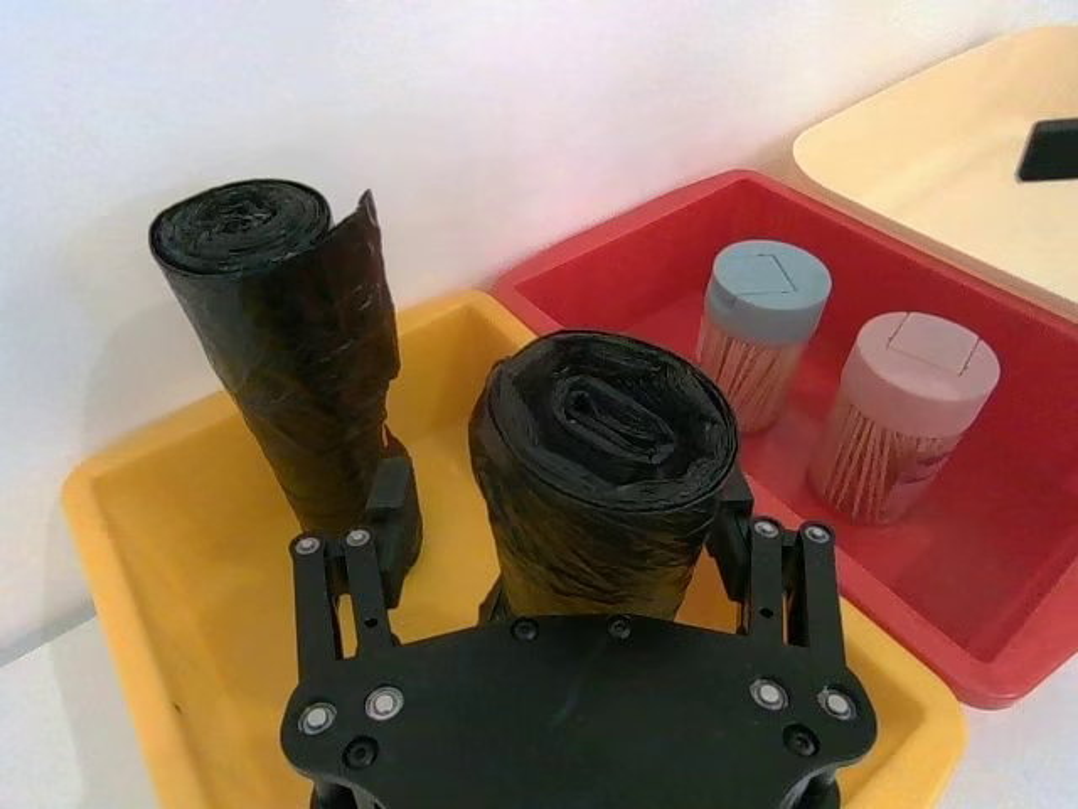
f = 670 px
The jar seen at (917, 413) has a width of 0.05m.
Between the yellow bin seen at (152, 558) and the garbage bag seen at (600, 439), the greater distance from the camera belongs to the yellow bin.
Judging from the image, the jar seen at (917, 413) is about 0.09m long.
The jar seen at (917, 413) is at a depth of 0.24m.
